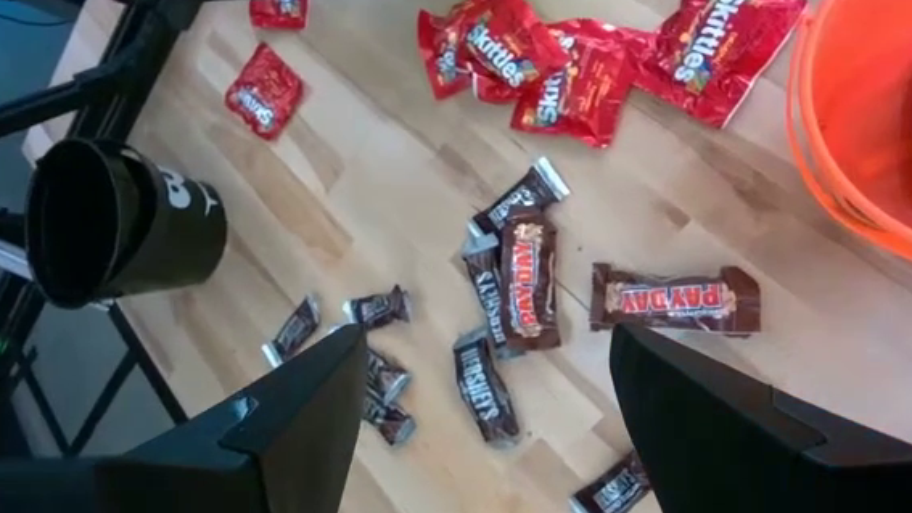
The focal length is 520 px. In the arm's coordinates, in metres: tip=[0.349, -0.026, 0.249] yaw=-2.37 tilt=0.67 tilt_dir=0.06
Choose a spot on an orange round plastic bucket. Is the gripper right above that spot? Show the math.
Orange round plastic bucket: at (885, 18)
Going straight down, the gripper lands at: (673, 313)
Gap right in the image ≈ 0.098 m
Gap up in the image ≈ 0.136 m
Image right, in the arm's axes = (cos(yaw), sin(yaw)) = (cos(-2.37), sin(-2.37)) = (-0.717, -0.697)
Image up, in the arm's axes = (-sin(yaw), cos(yaw)) = (0.697, -0.717)
Move = gap right * image right + gap up * image up = 0.098 * (-0.717, -0.697) + 0.136 * (0.697, -0.717) = (0.025, -0.166) m
New position = tip + move = (0.349, -0.026) + (0.025, -0.166) = (0.374, -0.192) m
Distance to move = sqrt(0.025^2 + (-0.166)^2) = 0.168 m
Lined up (within 0.02 m)? 0.168 >= 0.02, so no
